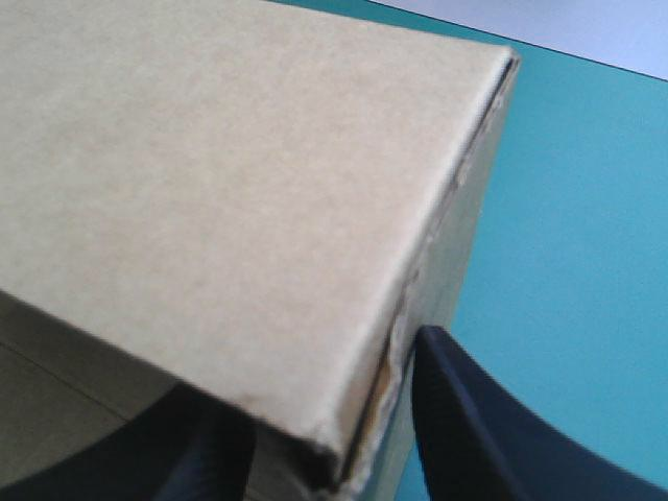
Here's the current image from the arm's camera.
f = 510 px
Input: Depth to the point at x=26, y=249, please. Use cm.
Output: 9.4 cm
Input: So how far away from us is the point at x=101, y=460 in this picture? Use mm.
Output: 67 mm
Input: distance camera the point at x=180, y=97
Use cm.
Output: 11.9 cm
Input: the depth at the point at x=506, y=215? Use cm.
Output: 31.1 cm
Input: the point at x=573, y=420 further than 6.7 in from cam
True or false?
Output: True
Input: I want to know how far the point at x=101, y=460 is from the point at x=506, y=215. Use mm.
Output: 281 mm
